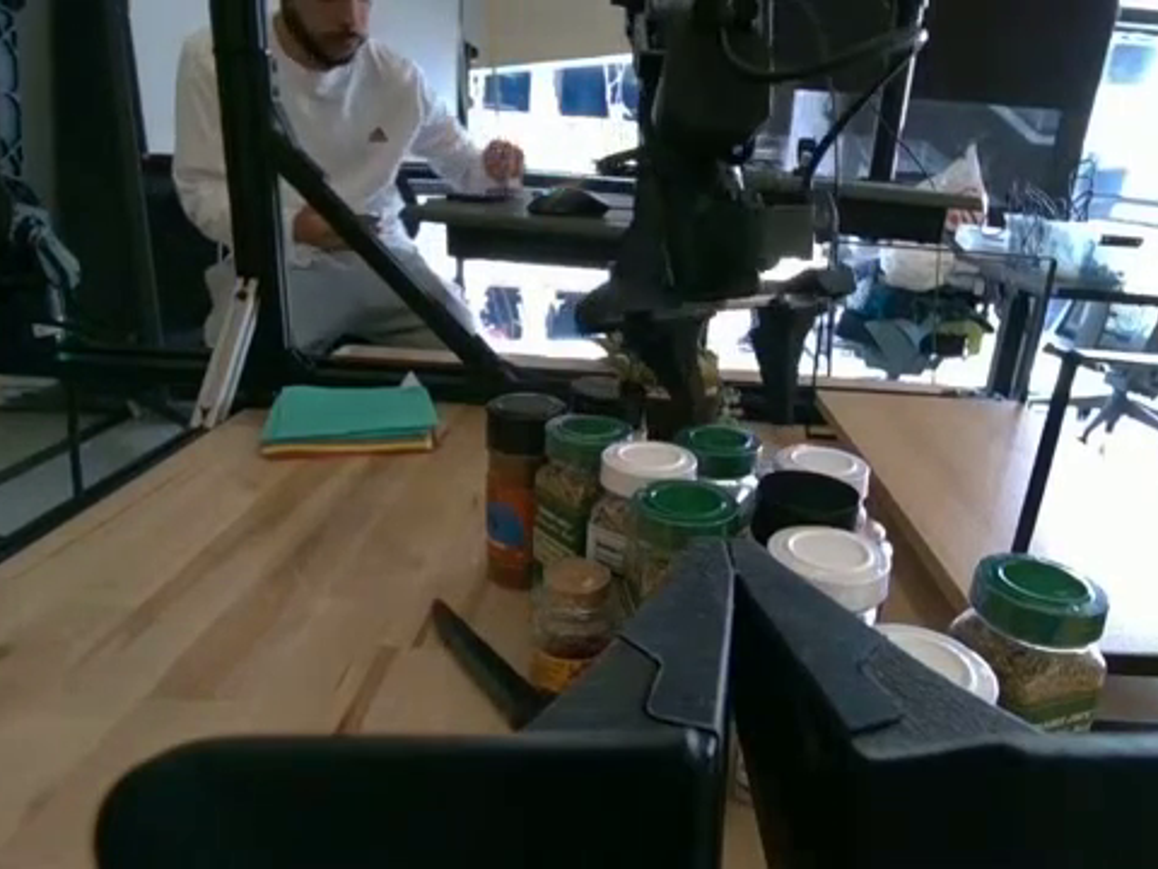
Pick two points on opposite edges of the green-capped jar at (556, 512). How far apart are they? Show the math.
Physical size ≈ 8.8 cm
Opposite edges: (536, 565), (594, 417)
Apparent size = √((594 - 536)² + (565 - 417)²) = 159 px
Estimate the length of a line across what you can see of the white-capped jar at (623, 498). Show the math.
Physical size ≈ 6.2 cm
Opposite edges: (587, 547), (665, 443)
Apparent size = √((665 - 587)² + (547 - 443)²) = 130 px
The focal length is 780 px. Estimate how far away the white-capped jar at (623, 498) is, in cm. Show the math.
Depth = focal length × physical size / apparent size = 780 × 6.2 / 130 = 37.2 cm
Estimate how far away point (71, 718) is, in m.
0.323
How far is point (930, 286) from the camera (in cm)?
290.4
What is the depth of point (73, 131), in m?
1.873
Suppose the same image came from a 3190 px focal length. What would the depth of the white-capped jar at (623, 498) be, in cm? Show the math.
Depth = focal length × physical size / apparent size = 3190 × 6.2 / 130 = 152.1 cm
